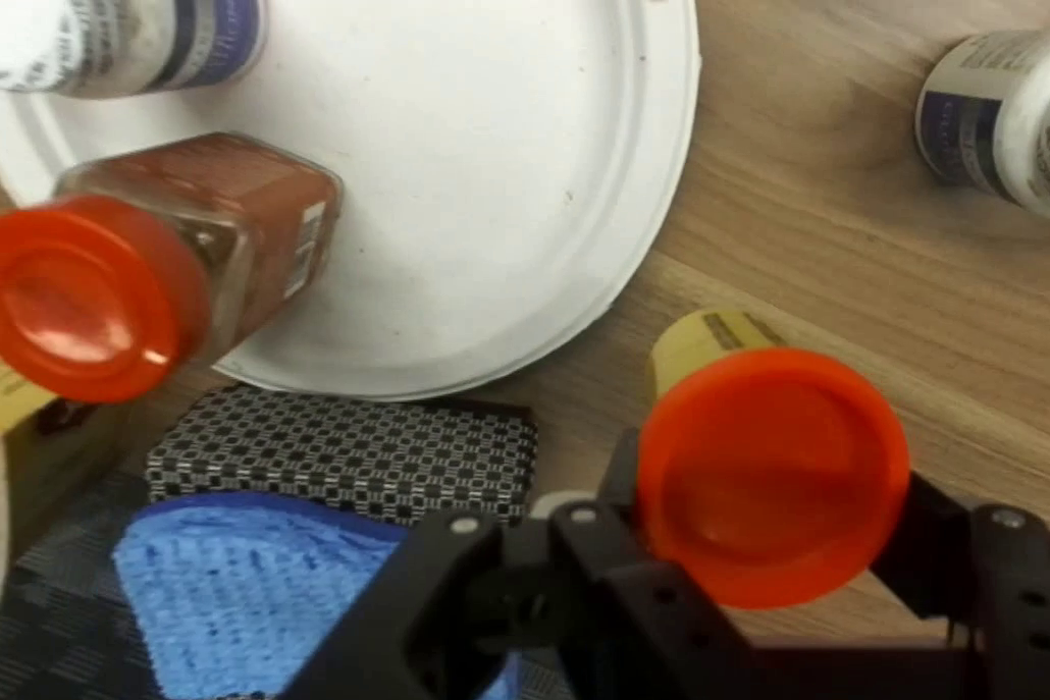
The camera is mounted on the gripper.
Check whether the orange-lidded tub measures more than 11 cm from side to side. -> No
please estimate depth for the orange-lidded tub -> Depth: 13.9 cm.
